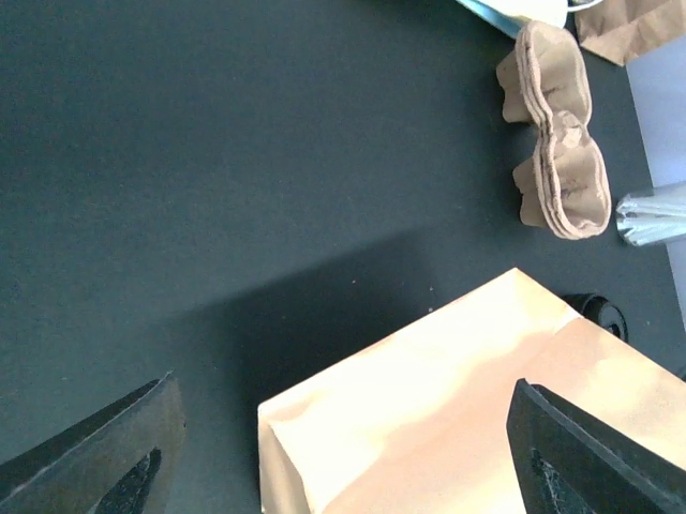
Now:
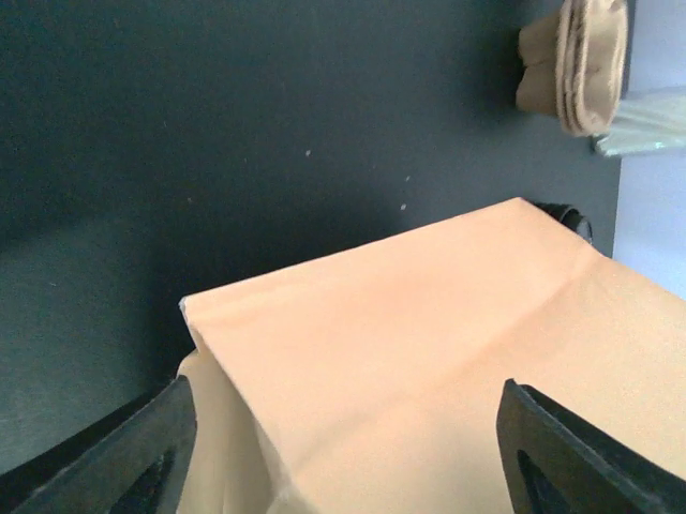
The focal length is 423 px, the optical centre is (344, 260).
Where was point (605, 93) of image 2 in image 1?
[596, 203]
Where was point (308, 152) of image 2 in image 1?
[353, 281]
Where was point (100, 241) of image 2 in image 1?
[238, 341]
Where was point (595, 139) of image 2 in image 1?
[621, 233]
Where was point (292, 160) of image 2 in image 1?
[344, 286]
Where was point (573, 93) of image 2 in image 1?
[556, 211]
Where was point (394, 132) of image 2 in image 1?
[416, 258]
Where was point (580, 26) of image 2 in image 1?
[548, 166]
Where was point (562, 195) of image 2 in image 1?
[591, 286]
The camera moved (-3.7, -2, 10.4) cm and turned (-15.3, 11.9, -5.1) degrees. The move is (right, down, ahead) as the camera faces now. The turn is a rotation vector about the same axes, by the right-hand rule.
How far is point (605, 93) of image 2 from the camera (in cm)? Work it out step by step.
Same point in image 1: (596, 203)
Lens distortion: small
Without the rotation = (596, 203) rotated by (15.3, -11.9, 5.1) degrees = (509, 111)
Disparity in x = 509 - 605 = -96 px
Pixels from centre = 509 - 344 = 165 px
Depth = (focal length * move right - pixels from centre * move ahead) / disparity = (423 * (-3.7) - 165 * 10.4) / (-96) = (-1565.1 - 1716) / (-96) = -3281.1 / (-96) = 34.2 cm
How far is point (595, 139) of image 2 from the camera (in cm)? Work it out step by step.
Same point in image 1: (621, 233)
Lens distortion: small
Without the rotation = (621, 233) rotated by (15.3, -11.9, 5.1) degrees = (524, 144)
Disparity in x = 524 - 595 = -71 px
Pixels from centre = 524 - 344 = 180 px
Depth = (focal length * move right - pixels from centre * move ahead) / disparity = (423 * (-3.7) - 180 * 10.4) / (-71) = (-1565.1 - 1872) / (-71) = -3437.1 / (-71) = 48.4 cm
